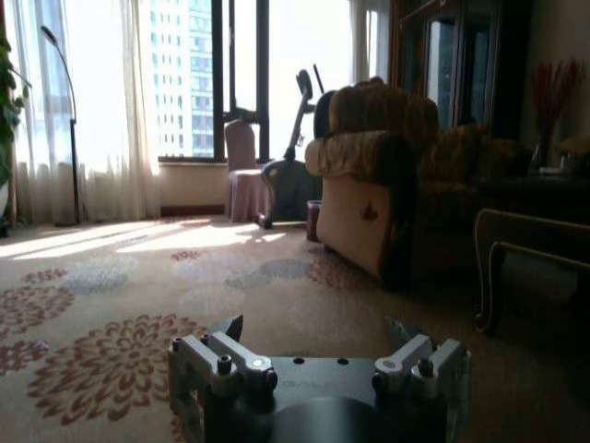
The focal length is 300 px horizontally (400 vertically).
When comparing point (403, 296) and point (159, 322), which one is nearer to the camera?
point (159, 322)

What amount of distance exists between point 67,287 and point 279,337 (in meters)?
1.25

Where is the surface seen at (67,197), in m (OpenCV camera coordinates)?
(-2.467, -0.219, 3.173)

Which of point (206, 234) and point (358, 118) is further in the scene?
point (206, 234)

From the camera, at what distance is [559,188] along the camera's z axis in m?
1.01

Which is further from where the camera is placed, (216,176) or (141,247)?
(216,176)

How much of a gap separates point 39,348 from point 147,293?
0.51 metres

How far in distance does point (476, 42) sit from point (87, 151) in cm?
446.8

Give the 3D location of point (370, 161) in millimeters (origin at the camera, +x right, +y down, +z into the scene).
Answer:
(381, -249, 1589)

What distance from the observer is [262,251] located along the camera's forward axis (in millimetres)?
2366

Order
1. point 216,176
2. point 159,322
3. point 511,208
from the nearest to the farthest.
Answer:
point 511,208 < point 159,322 < point 216,176

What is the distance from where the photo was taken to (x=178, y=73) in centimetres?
361.8

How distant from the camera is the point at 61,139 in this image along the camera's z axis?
3.10 m

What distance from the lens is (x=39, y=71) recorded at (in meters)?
2.97

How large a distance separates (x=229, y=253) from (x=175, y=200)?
171.9cm

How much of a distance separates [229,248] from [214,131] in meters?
1.91

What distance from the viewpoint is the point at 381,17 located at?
4346mm

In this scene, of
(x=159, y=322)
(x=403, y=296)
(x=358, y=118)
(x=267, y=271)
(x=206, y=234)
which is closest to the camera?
(x=159, y=322)

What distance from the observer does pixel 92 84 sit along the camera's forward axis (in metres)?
3.15

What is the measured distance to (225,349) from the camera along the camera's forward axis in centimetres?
14.4

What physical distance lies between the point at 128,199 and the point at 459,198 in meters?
3.25

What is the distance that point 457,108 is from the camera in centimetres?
360.4

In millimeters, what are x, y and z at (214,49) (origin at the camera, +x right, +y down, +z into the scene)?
(-1061, -1655, 3760)
